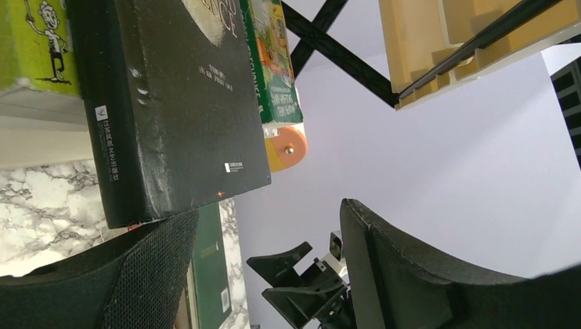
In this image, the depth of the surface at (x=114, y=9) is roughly 10 centimetres.
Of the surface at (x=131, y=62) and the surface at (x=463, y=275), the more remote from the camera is the surface at (x=131, y=62).
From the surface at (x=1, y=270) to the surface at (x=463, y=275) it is 40 centimetres.
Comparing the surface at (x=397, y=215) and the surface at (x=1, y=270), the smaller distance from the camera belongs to the surface at (x=1, y=270).
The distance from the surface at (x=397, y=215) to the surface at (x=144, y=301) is 95 centimetres.
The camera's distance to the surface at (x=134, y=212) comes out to 10 centimetres.
